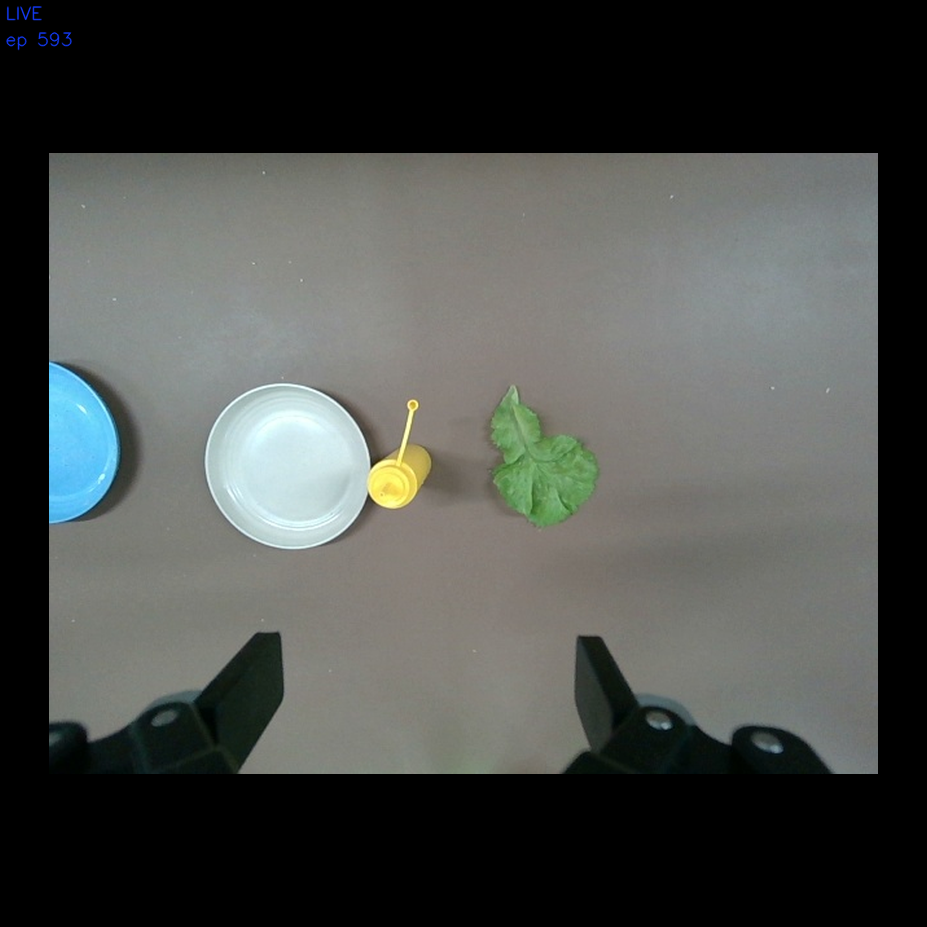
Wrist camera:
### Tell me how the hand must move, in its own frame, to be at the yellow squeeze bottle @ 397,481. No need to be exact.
50 mm left / 11 mm up / 299 mm forward

